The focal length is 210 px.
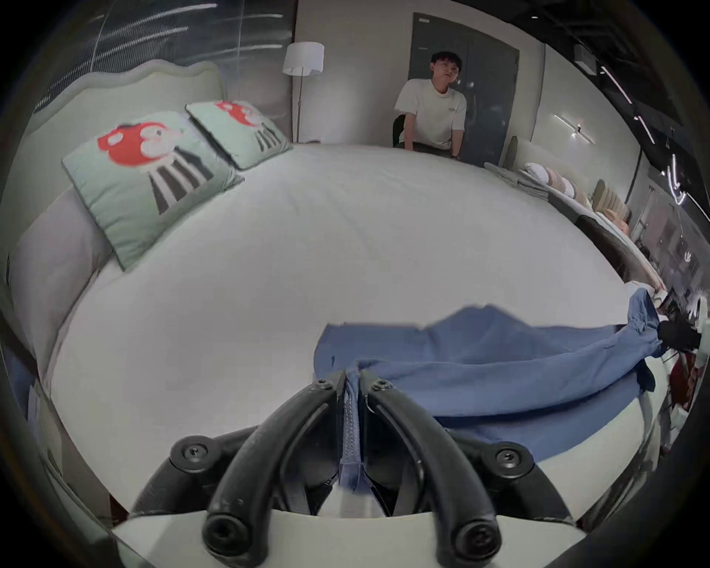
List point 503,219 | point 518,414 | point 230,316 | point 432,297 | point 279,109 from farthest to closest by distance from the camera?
point 279,109, point 503,219, point 432,297, point 230,316, point 518,414

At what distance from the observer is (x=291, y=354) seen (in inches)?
6.94

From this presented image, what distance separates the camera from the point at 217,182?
0.41 meters

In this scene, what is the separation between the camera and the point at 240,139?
0.58 metres

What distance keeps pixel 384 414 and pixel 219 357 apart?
0.17 metres

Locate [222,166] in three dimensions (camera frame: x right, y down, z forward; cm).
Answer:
(-35.4, -31.1, 42.7)

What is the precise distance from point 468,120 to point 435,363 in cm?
302.0

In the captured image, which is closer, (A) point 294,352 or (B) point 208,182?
(A) point 294,352

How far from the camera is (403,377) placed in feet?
0.49

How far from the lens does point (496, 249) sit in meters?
0.33

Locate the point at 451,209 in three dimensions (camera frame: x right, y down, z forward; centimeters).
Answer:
(21.7, -16.8, 42.6)

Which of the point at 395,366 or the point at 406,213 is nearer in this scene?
the point at 395,366

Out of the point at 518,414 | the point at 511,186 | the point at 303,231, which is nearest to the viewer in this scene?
the point at 518,414

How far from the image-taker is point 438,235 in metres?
0.33

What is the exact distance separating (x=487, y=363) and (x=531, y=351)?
6.6 cm

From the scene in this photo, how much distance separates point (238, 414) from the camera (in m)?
0.13

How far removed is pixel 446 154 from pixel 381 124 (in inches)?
51.52

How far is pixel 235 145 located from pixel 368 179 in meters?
0.52

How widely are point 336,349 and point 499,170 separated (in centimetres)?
128.0

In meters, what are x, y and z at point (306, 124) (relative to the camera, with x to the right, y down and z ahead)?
(-0.581, -1.889, 1.989)

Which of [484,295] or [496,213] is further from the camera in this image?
[496,213]

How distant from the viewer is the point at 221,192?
17.49 inches

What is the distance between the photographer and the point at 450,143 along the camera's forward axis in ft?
3.78
